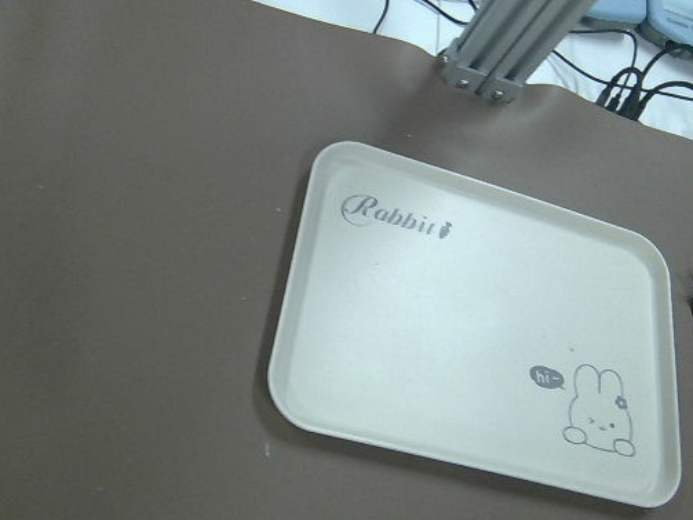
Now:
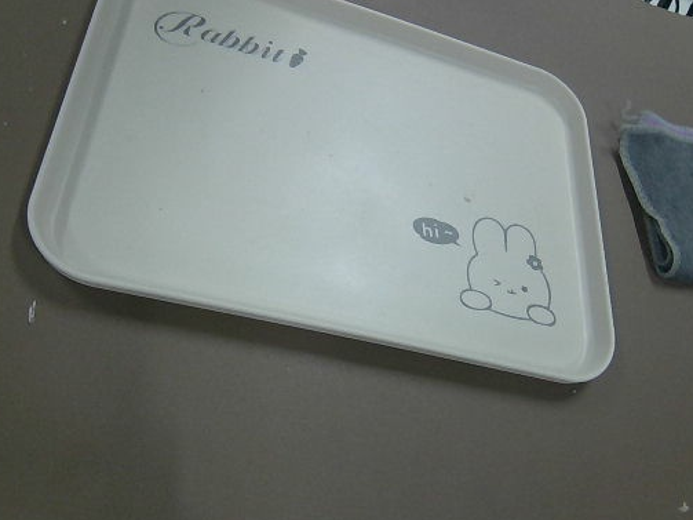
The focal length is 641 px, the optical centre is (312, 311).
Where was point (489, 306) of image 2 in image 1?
[585, 441]
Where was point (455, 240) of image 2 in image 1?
[561, 385]
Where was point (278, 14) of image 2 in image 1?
[430, 191]
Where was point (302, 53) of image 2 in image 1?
[448, 225]
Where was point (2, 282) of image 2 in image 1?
[249, 425]
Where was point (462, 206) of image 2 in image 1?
[567, 354]
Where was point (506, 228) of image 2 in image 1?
[600, 373]
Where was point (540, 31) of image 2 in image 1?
[635, 188]
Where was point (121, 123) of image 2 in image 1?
[321, 295]
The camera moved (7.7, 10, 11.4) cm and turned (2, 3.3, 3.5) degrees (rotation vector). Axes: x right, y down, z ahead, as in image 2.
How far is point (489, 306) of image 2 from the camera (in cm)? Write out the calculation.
Same point in image 1: (585, 441)
Lens distortion: small
Corrected for the turn = (585, 441) rotated by (-2, -3.3, -3.5) degrees = (552, 446)
Shift in y = 446 - 306 = 140 px
Pixels from centre = 446 - 311 = 135 px
Depth = (focal length * move down - pixels from centre * move ahead) / shift = (641 * 10 - 135 * 11.4) / 140 = (6410 - 1539) / 140 = 4871 / 140 = 34.8 cm
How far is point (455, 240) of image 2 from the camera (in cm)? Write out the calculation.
Same point in image 1: (561, 385)
Lens distortion: small
Corrected for the turn = (561, 385) rotated by (-2, -3.3, -3.5) degrees = (525, 392)
Shift in y = 392 - 240 = 152 px
Pixels from centre = 392 - 311 = 81 px
Depth = (focal length * move down - pixels from centre * move ahead) / shift = (641 * 10 - 81 * 11.4) / 152 = (6410 - 923.4) / 152 = 5486.6 / 152 = 36.1 cm
